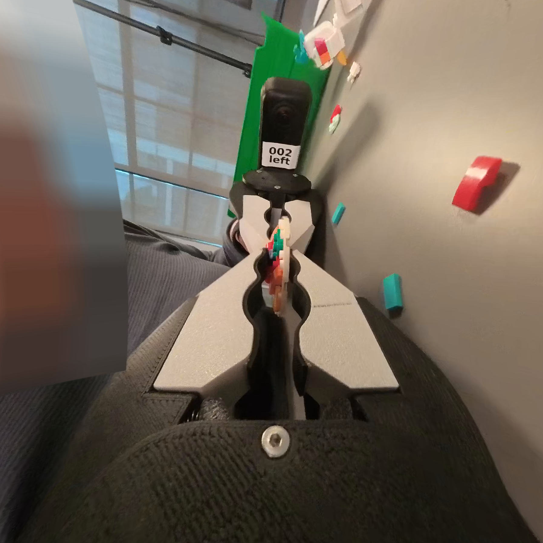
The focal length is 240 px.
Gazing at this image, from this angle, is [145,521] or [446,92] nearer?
[145,521]

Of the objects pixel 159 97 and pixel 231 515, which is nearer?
pixel 231 515

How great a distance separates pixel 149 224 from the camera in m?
3.378

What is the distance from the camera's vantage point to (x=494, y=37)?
0.089 m

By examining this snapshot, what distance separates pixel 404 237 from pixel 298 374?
0.084 metres

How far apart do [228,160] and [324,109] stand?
2868mm

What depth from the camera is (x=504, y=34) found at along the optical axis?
0.280 ft

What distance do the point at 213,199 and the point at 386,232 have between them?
10.774ft

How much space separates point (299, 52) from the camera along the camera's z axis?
0.266 metres

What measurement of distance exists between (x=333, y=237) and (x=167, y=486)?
18.7 cm

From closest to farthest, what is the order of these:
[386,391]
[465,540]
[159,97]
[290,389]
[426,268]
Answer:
[465,540], [386,391], [426,268], [290,389], [159,97]

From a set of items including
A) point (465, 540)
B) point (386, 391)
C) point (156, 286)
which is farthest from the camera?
point (156, 286)

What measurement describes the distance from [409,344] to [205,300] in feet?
0.239

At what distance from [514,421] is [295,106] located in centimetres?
24.4

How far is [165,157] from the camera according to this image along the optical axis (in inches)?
114.27

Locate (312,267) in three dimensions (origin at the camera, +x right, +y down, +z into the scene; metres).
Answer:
(0.019, -0.002, 0.114)

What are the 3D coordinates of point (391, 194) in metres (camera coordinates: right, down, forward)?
(0.067, -0.043, 0.134)

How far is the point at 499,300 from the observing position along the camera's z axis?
6.9cm

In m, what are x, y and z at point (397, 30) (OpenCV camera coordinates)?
(0.087, -0.167, 0.167)

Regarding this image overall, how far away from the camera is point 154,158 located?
2.902 m

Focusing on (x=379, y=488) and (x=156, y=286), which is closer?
(x=379, y=488)

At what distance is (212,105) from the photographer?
102.15 inches

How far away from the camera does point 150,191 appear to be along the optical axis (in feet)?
10.258
